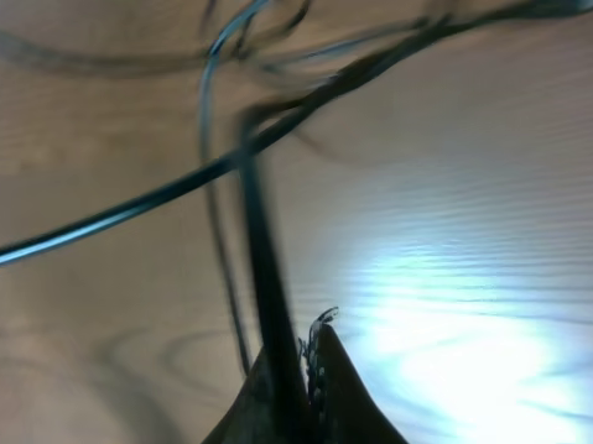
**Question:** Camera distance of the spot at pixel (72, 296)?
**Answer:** Around 431 mm.

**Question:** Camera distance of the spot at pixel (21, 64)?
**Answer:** Around 383 mm.

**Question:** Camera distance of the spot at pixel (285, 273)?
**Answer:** Around 315 mm.

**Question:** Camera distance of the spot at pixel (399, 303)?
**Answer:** Around 282 mm.

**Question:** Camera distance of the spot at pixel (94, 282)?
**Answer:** Around 410 mm.

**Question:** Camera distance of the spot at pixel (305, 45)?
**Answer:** Around 268 mm.

